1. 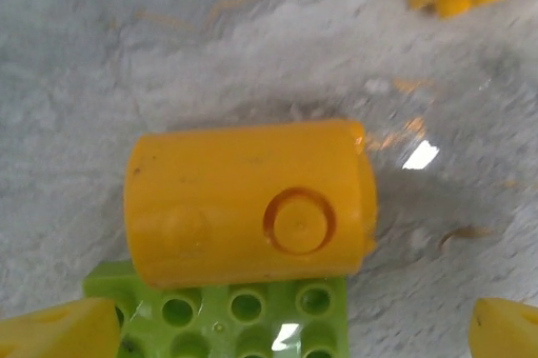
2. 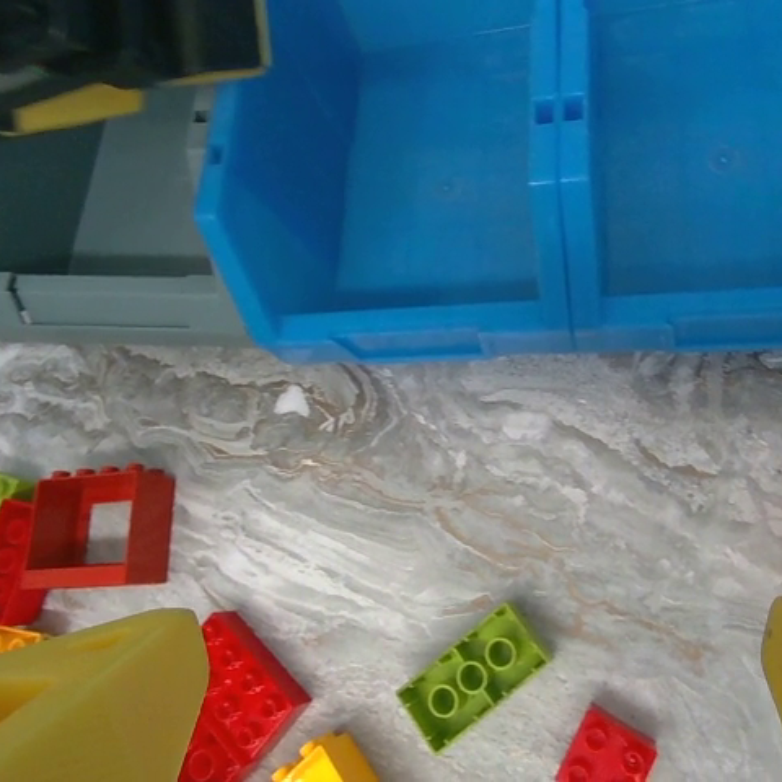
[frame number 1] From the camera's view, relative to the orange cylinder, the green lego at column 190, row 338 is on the left.
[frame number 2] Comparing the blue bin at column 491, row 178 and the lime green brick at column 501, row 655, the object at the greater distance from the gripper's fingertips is the blue bin.
